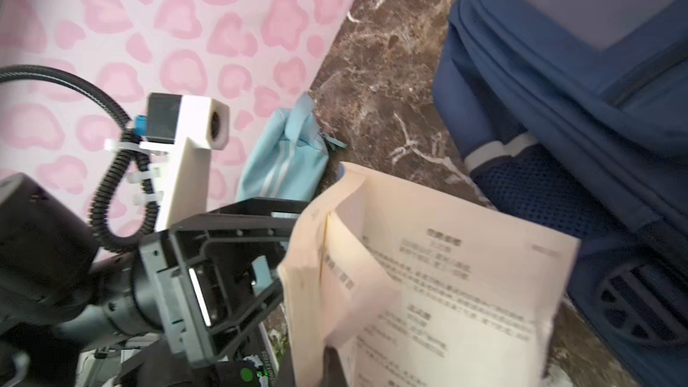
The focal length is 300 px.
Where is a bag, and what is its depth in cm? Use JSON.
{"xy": [287, 162], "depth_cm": 38.5}
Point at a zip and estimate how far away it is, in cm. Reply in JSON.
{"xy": [659, 67], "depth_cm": 13.7}
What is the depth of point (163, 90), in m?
0.475
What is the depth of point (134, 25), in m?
0.425
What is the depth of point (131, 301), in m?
0.186
